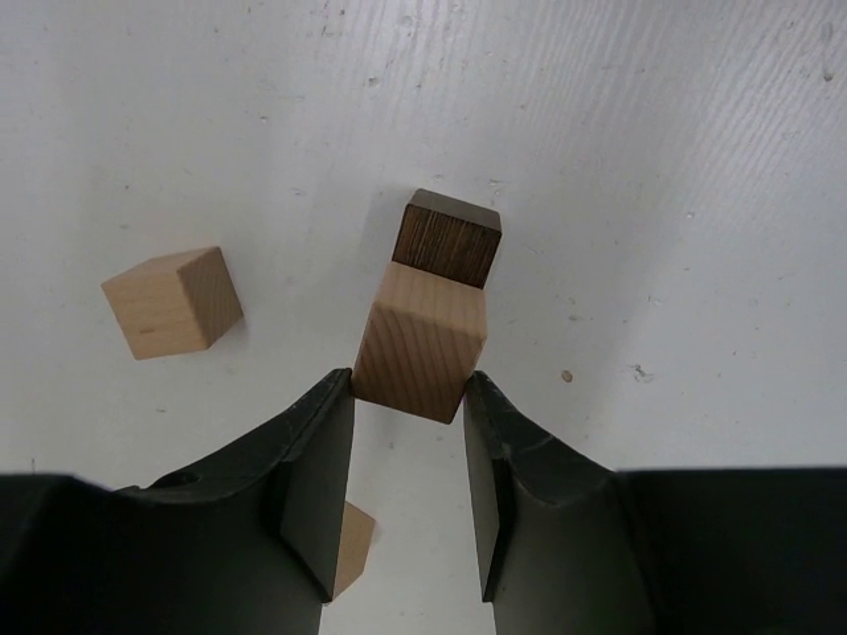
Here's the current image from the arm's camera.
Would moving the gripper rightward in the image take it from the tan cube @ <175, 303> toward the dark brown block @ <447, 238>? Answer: yes
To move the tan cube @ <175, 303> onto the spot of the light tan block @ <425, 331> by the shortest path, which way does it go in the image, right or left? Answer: right
